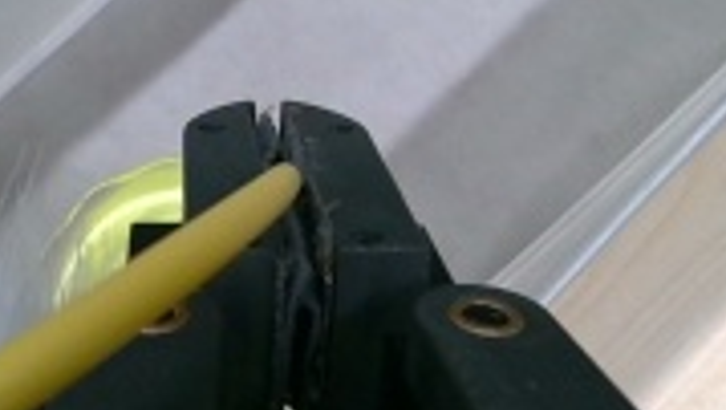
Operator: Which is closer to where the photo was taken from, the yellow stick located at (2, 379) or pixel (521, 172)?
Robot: yellow stick located at (2, 379)
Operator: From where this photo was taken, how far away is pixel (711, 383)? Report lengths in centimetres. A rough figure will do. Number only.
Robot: 48
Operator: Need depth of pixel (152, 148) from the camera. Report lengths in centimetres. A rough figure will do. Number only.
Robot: 48
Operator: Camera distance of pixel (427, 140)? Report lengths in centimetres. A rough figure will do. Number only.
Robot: 49
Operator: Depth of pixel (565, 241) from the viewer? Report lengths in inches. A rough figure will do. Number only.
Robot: 19
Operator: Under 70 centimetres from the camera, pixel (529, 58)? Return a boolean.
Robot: True
